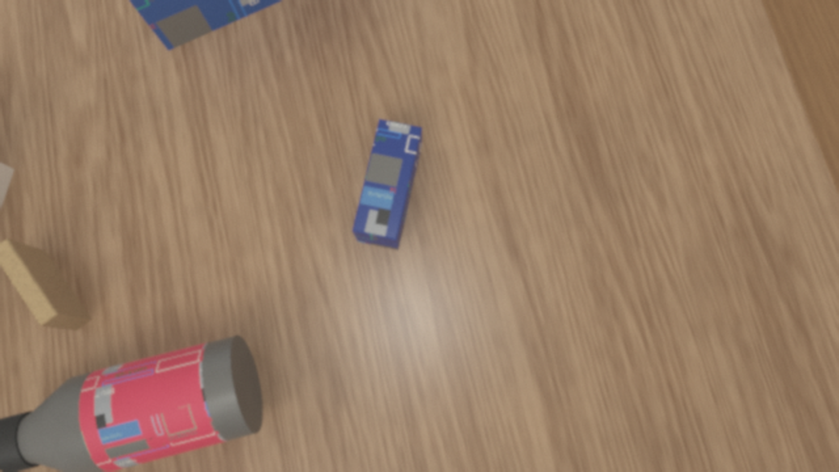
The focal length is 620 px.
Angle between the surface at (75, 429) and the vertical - 85 deg
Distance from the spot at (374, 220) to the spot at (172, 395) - 6 inches
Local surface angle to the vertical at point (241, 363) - 0 deg
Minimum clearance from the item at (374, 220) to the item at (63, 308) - 7 inches
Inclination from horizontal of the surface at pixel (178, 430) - 36 deg
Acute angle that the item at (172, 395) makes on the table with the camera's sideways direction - 14 deg
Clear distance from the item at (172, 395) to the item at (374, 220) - 3 inches
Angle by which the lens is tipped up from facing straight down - 12 deg
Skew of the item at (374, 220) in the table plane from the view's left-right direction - 78 deg
